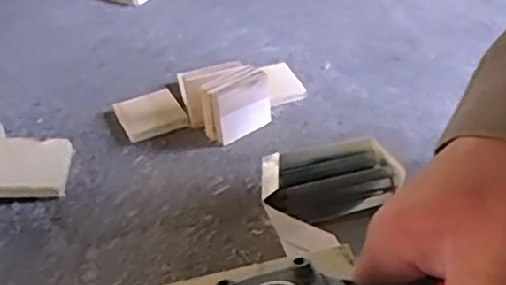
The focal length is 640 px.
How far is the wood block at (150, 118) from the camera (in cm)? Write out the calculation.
Edge pixels: (119, 125), (181, 105)
Physical span ~ 8.2 cm
Span in the image = sqrt((181 - 119)**2 + (125 - 105)**2) = 65 px
Distance = focal length * physical span / span in the image = 640 * 8.2 / 65 = 80.7 cm
